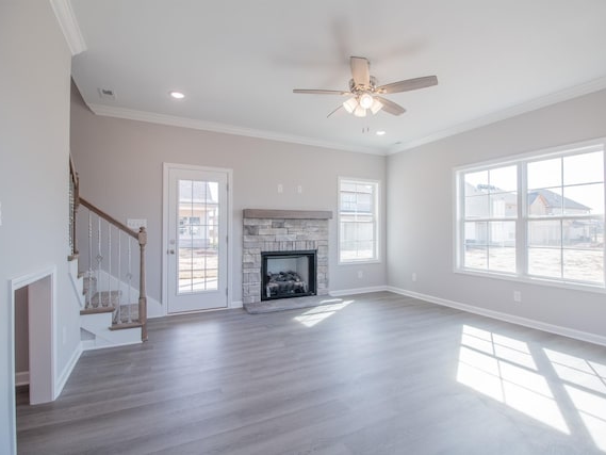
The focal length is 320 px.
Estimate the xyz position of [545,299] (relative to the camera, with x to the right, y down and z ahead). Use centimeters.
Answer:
(304, 90, 387)

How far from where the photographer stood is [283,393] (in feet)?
8.26

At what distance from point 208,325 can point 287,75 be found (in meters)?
3.21

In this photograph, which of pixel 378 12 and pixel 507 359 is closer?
pixel 378 12

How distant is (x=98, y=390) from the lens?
2.64m

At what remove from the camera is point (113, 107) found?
4.42 m

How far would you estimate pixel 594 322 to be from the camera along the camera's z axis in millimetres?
3422

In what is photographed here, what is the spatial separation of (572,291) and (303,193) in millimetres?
4050

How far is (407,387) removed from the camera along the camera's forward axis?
2545 millimetres

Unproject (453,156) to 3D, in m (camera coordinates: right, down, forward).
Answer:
(2.43, -1.15, 5.06)

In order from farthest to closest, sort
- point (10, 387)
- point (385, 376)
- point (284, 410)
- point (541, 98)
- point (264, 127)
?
point (264, 127) > point (541, 98) > point (385, 376) > point (284, 410) > point (10, 387)

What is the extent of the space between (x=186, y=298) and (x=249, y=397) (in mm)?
2783

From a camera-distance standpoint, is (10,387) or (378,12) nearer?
(10,387)

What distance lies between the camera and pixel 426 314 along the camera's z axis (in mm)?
4611

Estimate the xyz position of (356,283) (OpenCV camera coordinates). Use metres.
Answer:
(1.05, 1.10, 6.21)

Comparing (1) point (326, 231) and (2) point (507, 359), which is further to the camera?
(1) point (326, 231)

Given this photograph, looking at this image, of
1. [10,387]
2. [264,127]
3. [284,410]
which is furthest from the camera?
[264,127]

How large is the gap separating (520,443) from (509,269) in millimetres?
3036

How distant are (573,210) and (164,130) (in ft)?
18.0

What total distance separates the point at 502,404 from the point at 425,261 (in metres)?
3.45

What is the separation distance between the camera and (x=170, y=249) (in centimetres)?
481

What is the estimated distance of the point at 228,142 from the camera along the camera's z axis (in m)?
5.19

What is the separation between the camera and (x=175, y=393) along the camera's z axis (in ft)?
8.40
